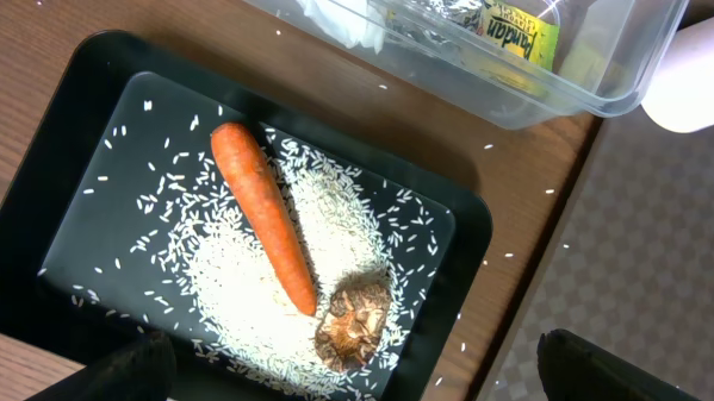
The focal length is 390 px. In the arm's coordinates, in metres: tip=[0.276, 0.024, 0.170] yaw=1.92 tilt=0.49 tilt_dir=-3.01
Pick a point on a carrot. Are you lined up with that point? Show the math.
Carrot: at (237, 152)
Spot straight below the gripper: (327, 267)
Gap right in the picture ≈ -0.056 m
Gap up in the picture ≈ 0.074 m
Picture right, in the arm's axes = (cos(yaw), sin(yaw)) = (cos(1.92), sin(1.92)) = (-0.342, 0.940)
Picture up, in the arm's axes = (-sin(yaw), cos(yaw)) = (-0.940, -0.342)
Move = gap right × picture right + gap up × picture up = -0.056 × (-0.342, 0.940) + 0.074 × (-0.940, -0.342) = (-0.050, -0.078) m
Goal = tip + move = (0.276, 0.024) + (-0.050, -0.078) = (0.226, -0.054) m
Length of the move = √((-0.050)² + (-0.078)²) = 0.093 m
Lined up (within 0.02 m)? 0.093 ≥ 0.02, so no
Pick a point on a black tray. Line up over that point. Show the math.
Black tray: at (23, 308)
Spot straight below the gripper: (327, 267)
Gap right in the picture ≈ -0.191 m
Gap up in the picture ≈ -0.025 m
Picture right, in the arm's axes = (cos(yaw), sin(yaw)) = (cos(1.92), sin(1.92)) = (-0.342, 0.940)
Picture up, in the arm's axes = (-sin(yaw), cos(yaw)) = (-0.940, -0.342)
Move = gap right × picture right + gap up × picture up = -0.191 × (-0.342, 0.940) + (-0.025) × (-0.940, -0.342) = (0.089, -0.171) m
Goal = tip + move = (0.276, 0.024) + (0.089, -0.171) = (0.365, -0.147) m
Length of the move = √(0.089² + (-0.171)²) = 0.193 m
Lined up to begin with (within 0.02 m)? 0.193 ≥ 0.02, so no
